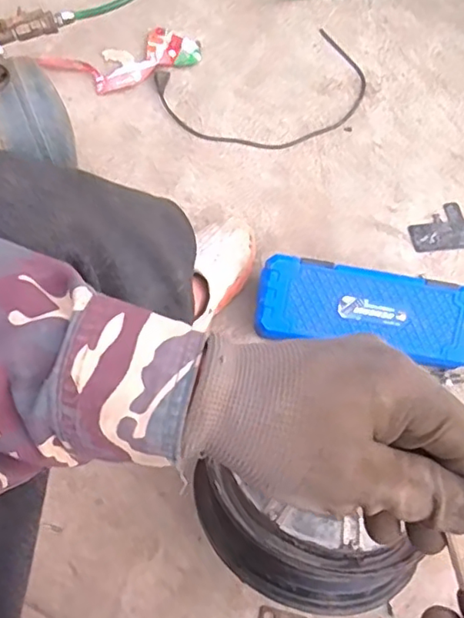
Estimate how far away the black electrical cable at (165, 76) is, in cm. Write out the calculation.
Edge pixels: (173, 119), (363, 71)
Real size: about 35.3 cm
Apparent size = sqrt((363 - 173)^2 + (119 - 71)^2) = 196 px
Focal length: about 580 px
Depth = focal length * real size / apparent size = 580 * 35.3 / 196 = 104.5 cm
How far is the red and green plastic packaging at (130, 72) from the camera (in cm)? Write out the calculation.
Edge pixels: (37, 63), (201, 54)
Real size: about 29.2 cm
Apparent size = sqrt((201 - 37)^2 + (63 - 54)^2) = 164 px
Depth = focal length * real size / apparent size = 580 * 29.2 / 164 = 103.3 cm
